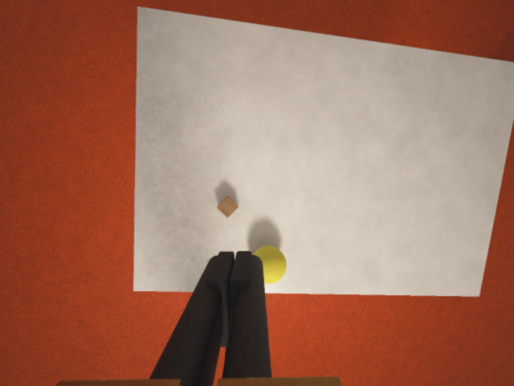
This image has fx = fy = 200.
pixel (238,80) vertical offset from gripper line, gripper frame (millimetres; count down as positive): -213
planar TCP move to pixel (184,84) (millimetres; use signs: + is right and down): -118, -204
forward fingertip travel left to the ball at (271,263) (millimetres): 237
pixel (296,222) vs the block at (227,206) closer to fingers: block at (227,206)
